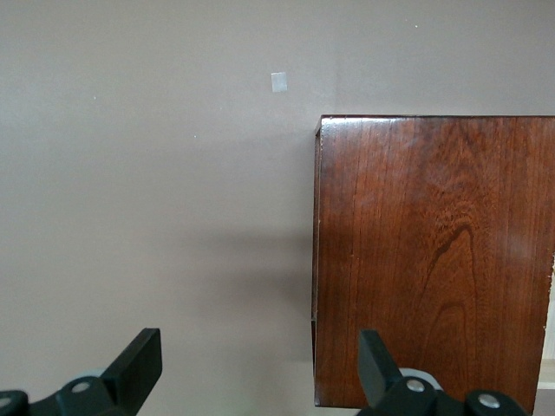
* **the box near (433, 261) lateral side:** right
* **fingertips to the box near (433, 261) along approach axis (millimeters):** 204
